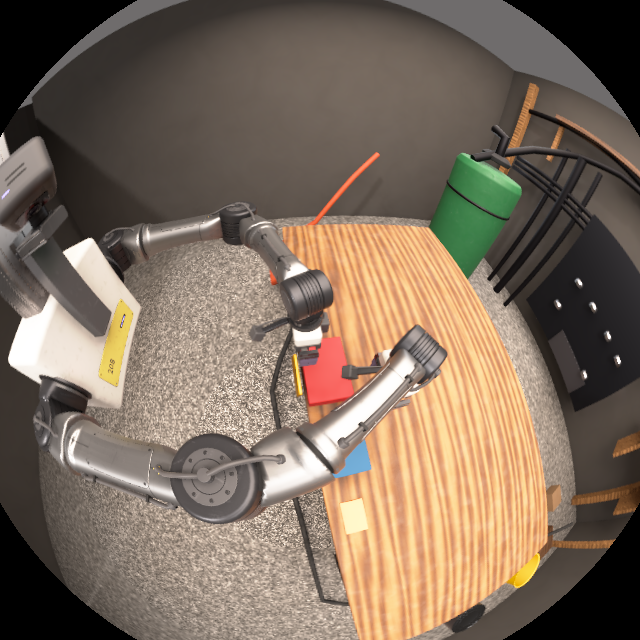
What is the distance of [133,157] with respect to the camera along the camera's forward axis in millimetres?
1277

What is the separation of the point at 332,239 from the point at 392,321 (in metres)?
0.48

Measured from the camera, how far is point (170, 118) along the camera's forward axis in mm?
1126

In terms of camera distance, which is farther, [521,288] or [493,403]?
[521,288]

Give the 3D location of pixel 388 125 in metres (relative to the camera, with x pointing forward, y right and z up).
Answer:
(1.632, 0.724, 2.057)

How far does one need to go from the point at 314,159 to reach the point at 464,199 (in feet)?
5.11

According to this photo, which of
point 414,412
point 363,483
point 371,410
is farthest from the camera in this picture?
point 414,412

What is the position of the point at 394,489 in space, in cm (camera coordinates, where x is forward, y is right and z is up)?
(45.1, 20.0, -45.5)

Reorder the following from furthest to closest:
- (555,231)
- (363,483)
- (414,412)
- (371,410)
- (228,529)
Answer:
1. (555,231)
2. (228,529)
3. (414,412)
4. (363,483)
5. (371,410)

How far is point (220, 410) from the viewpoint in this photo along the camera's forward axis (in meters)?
1.30

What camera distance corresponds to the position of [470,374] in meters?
0.65

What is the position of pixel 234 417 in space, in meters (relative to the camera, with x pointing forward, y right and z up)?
(1.283, -0.559, -0.637)

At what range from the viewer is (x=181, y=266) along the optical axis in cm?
199.2

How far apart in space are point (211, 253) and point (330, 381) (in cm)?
213.3

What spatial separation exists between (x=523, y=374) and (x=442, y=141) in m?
2.77

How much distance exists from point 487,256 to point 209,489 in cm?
353.0

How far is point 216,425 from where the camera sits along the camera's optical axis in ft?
4.06

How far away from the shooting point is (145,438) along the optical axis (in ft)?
3.57

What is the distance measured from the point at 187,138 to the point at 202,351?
2.06m

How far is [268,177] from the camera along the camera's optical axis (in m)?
2.02

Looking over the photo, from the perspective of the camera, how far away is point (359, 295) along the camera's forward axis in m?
0.80

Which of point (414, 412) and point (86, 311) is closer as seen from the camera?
point (86, 311)

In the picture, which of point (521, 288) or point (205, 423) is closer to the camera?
point (205, 423)
